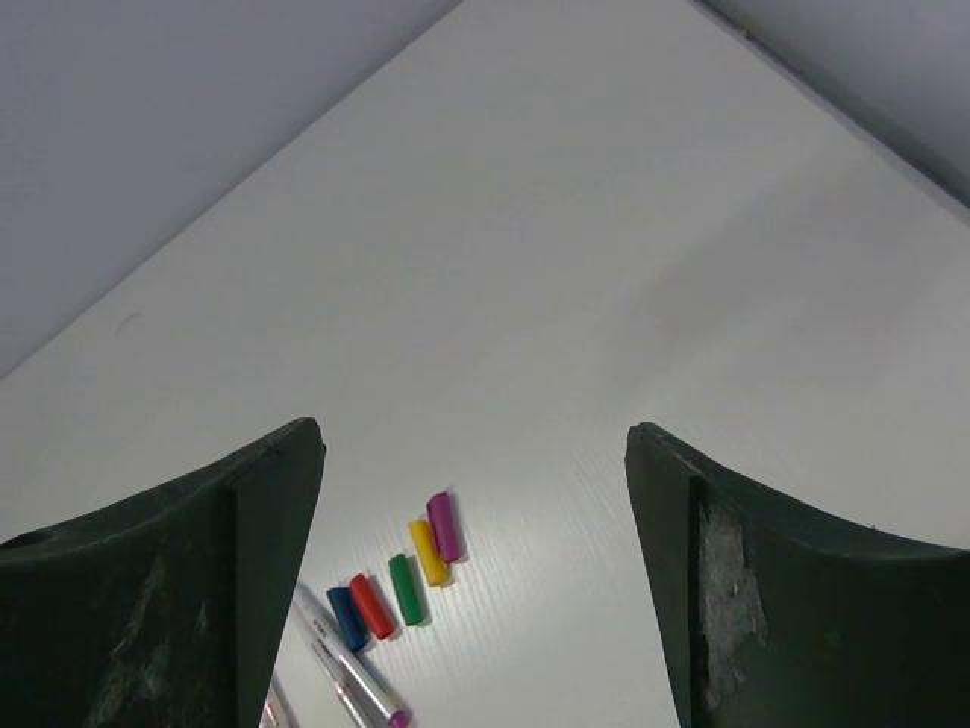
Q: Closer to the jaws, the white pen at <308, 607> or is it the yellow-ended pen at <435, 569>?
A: When the white pen at <308, 607> and the yellow-ended pen at <435, 569> are compared by distance to the fingertips, the closer is the yellow-ended pen.
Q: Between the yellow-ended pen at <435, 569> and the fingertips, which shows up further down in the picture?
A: In the picture, the yellow-ended pen at <435, 569> appears further down.
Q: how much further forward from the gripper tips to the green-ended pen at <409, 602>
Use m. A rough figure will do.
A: The axial distance from the jaws to the green-ended pen at <409, 602> is 0.03m.
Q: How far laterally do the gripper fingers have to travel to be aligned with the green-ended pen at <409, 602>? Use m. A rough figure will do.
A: Centering the tool tip on the green-ended pen at <409, 602> calls for a sideways translation of 0.05m left.
